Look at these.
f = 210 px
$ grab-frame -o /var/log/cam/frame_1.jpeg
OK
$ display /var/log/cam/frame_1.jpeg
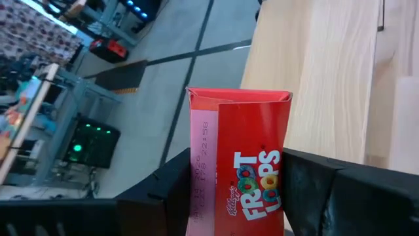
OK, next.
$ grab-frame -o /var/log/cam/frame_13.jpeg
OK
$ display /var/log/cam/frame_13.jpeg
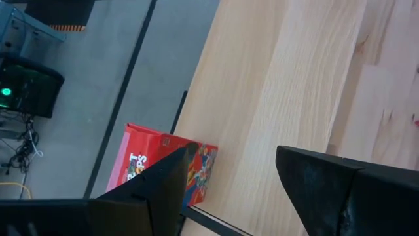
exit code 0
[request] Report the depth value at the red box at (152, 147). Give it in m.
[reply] Around 0.17 metres.
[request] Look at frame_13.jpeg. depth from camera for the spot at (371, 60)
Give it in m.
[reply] Around 0.36 metres.
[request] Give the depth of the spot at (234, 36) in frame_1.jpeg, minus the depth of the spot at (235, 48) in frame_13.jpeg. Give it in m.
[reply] 1.64 metres.
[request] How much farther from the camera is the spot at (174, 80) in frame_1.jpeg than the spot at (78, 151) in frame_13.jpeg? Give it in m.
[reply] 0.37 metres.
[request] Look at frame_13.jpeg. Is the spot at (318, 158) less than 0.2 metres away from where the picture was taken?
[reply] Yes.
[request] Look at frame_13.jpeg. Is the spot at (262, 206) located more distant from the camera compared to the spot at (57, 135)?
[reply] No.
